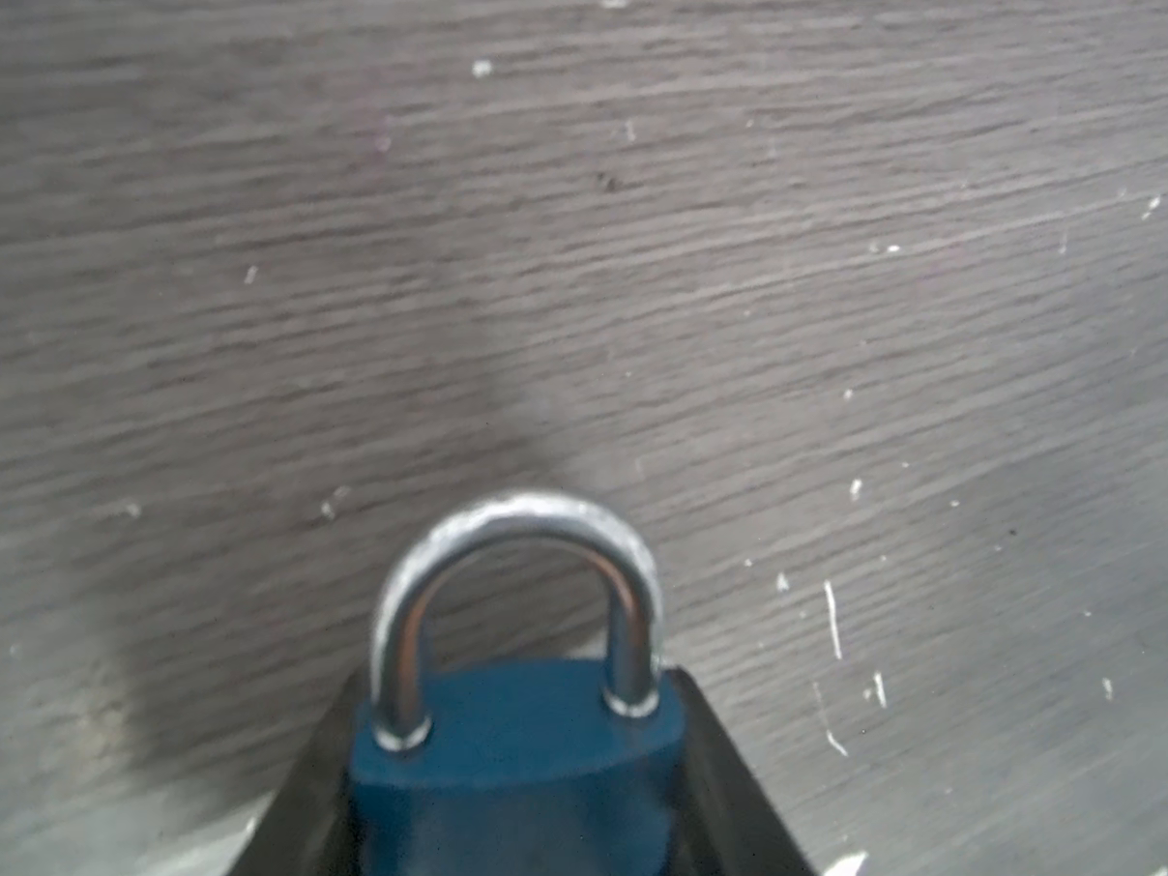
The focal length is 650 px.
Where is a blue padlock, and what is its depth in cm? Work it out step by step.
Location: (516, 766)
Opposite edges: (363, 720), (684, 720)
Span in the image = 684 - 363 = 321 px
Real span ≈ 3.7 cm
Distance from the camera = focal length × real span / span in the image = 650 × 3.7 / 321 = 7.5 cm
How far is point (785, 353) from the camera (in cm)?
11.2
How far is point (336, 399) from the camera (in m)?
0.089
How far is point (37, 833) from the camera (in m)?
0.086
